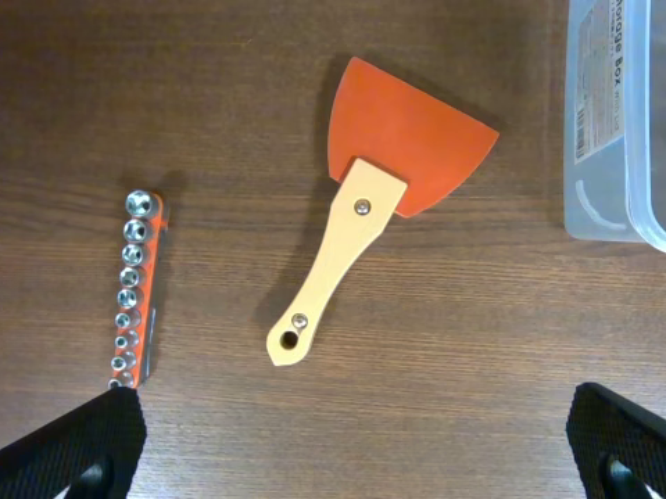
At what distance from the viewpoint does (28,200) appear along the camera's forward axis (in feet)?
0.984

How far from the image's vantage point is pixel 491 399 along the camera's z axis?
0.264 m

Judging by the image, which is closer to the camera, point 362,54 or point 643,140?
point 643,140

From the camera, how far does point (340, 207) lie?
10.29 inches

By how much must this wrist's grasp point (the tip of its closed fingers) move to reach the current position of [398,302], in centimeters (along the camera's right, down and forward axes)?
(3.5, -0.2, 17.7)

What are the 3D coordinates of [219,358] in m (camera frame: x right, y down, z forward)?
(-0.069, 0.067, 0.282)

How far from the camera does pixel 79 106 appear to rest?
298 millimetres

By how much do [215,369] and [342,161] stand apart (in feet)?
0.488

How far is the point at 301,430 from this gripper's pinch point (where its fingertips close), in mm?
197

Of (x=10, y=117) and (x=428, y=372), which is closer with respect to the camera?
(x=428, y=372)

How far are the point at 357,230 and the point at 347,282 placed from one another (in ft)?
0.114

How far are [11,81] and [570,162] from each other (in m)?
0.355

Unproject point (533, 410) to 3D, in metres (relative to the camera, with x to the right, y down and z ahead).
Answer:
(0.120, 0.097, 0.261)

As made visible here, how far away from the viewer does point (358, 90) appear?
10.46 inches

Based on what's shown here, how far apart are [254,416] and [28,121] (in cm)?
24.0

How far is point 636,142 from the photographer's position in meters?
0.166

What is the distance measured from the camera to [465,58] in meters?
0.273

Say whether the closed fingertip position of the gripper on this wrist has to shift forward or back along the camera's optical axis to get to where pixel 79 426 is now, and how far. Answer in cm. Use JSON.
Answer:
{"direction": "back", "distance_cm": 1.7}

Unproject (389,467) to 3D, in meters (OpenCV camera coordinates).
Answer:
(0.034, 0.132, 0.269)

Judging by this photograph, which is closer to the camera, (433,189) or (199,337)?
(433,189)

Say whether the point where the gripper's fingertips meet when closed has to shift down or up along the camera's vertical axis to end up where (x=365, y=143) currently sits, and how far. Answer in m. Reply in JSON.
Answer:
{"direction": "up", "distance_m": 0.096}

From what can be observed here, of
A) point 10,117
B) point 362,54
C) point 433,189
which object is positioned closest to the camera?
point 433,189

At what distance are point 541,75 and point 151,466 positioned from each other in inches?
13.45

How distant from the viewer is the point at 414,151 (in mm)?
261

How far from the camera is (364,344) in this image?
10.76 inches

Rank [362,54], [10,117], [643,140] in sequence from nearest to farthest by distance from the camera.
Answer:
[643,140]
[362,54]
[10,117]

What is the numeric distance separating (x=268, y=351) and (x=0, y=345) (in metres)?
0.179
